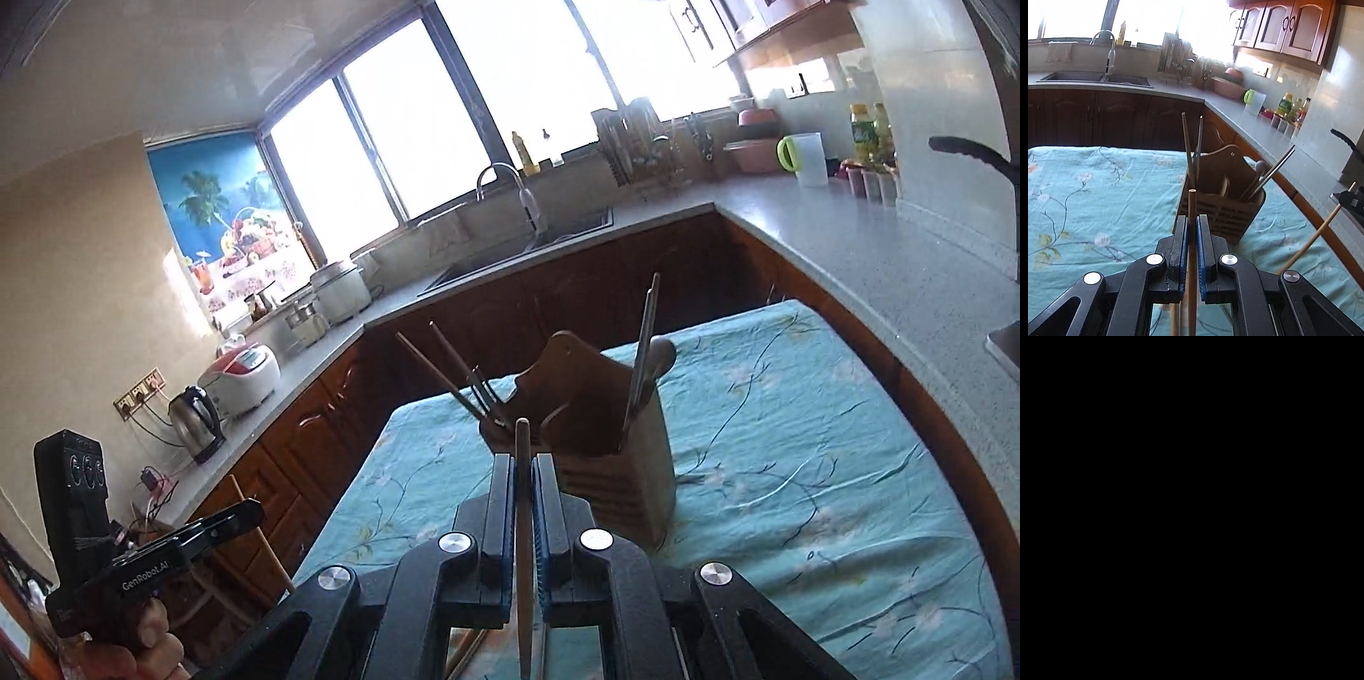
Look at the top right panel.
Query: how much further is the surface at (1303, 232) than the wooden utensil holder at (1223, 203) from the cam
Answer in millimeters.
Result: The gap is 142 millimeters.
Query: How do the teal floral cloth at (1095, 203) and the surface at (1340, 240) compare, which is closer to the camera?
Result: The teal floral cloth at (1095, 203) sits closer.
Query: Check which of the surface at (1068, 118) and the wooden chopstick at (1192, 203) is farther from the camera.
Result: The surface at (1068, 118), I'd say.
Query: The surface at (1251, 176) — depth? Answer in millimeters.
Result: 385 millimeters, roughly.
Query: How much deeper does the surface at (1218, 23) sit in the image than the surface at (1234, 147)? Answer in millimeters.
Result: Estimated 1249 millimeters.
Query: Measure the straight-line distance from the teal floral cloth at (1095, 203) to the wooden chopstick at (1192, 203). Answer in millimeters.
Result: It's about 335 millimeters.
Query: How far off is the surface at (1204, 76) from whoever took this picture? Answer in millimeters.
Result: About 1598 millimeters.
